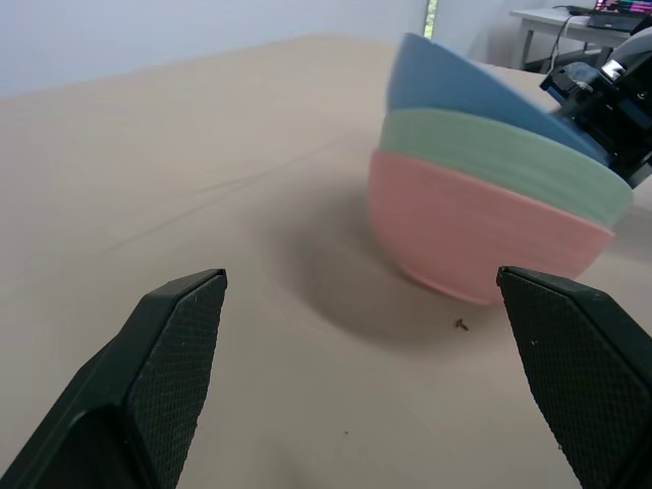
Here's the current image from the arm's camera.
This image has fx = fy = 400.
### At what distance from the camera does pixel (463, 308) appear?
0.228 m.

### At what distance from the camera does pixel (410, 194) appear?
0.200 m.

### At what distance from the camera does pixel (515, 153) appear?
0.168 m.

